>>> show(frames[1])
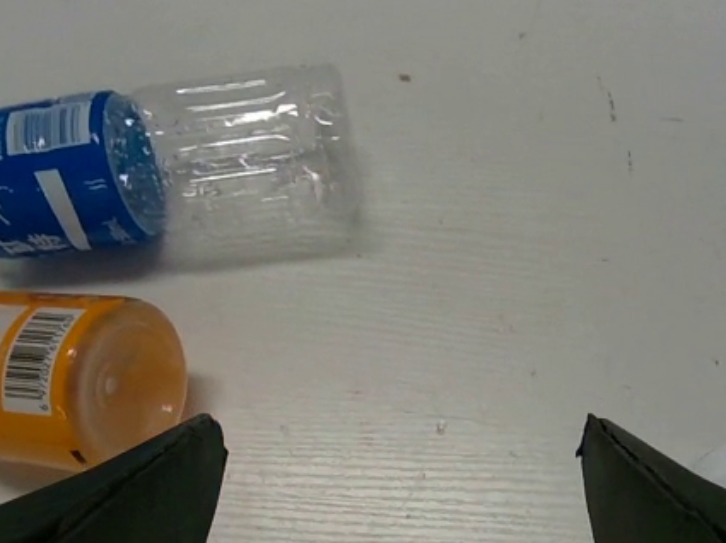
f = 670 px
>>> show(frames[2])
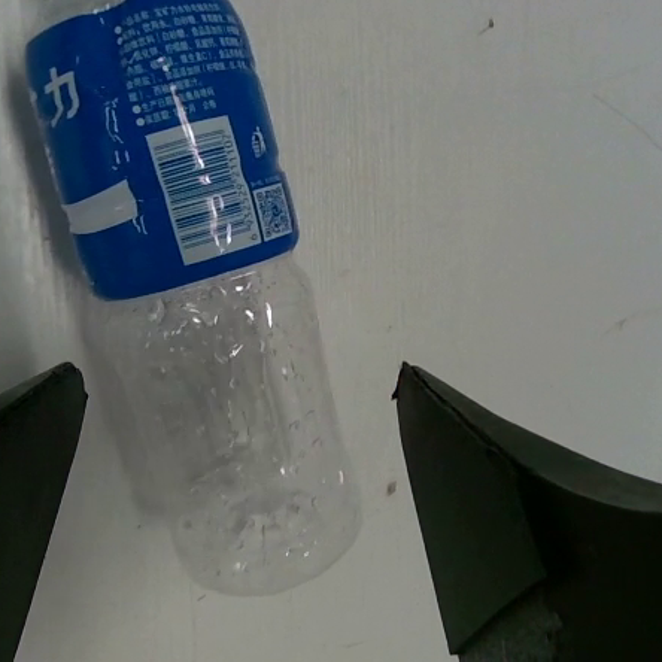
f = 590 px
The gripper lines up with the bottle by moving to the left.
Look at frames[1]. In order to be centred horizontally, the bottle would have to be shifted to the right.
